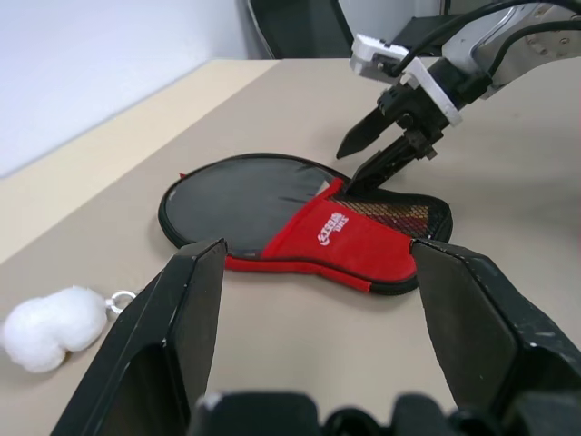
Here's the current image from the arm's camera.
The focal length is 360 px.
Not the pixel distance, the real one: how far is the case at (300, 219) from the spot at pixel (437, 94)?
1: 15.8 cm
2: 11.0 cm
Answer: 1
Which is at a greater distance from the camera, the case at (300, 219) or the spot at pixel (61, 332)?
1: the case at (300, 219)
2: the spot at pixel (61, 332)
Answer: 1
What is the true 3D distance from the spot at pixel (396, 224) to the spot at pixel (383, 181)?
1: 2.9 cm
2: 1.5 cm
3: 5.7 cm
4: 0.8 cm
Answer: 3
quick q: the spot at pixel (396, 224) under 10 cm from the cam?
1: No
2: Yes
Answer: 1
What's the length of the vector from the spot at pixel (464, 390) to the spot at pixel (61, 332)?
1: 12.7 cm
2: 25.6 cm
Answer: 2
Estimate depth: the spot at pixel (383, 181).
1: 35.6 cm
2: 51.2 cm
Answer: 1
Depth to the spot at pixel (367, 195), please.
1: 10.4 cm
2: 66.2 cm
3: 35.8 cm
4: 19.3 cm
Answer: 3
How far away from the viewer does the spot at pixel (450, 358) sit?
1: 12.8 cm
2: 7.9 cm
Answer: 2
